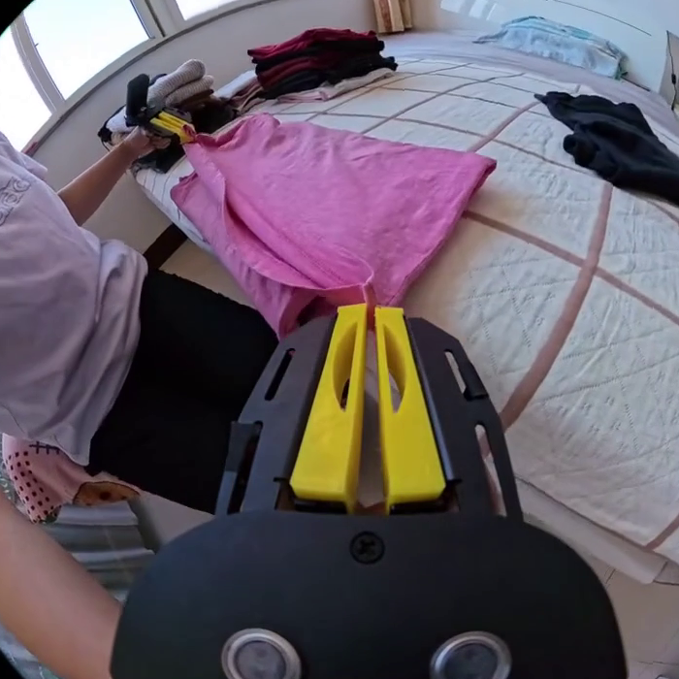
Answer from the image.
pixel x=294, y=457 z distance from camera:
68 millimeters.
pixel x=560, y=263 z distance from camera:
175 millimeters.
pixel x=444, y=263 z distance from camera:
217 millimeters.
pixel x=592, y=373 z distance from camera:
135 millimeters.
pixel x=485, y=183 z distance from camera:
246 millimeters.
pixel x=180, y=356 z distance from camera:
366 millimeters.
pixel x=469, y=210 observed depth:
232 millimeters.
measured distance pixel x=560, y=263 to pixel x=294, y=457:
244 millimeters.
